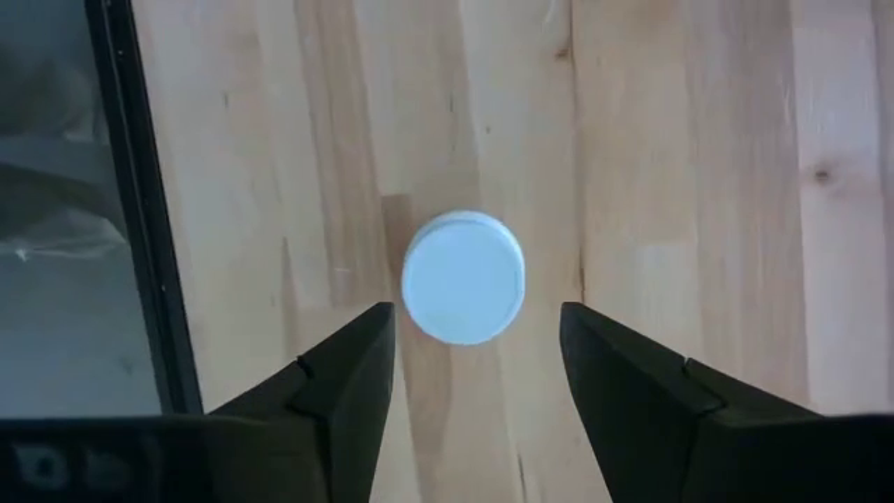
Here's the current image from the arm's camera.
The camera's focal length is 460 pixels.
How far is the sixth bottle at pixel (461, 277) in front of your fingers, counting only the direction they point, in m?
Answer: 0.023 m.
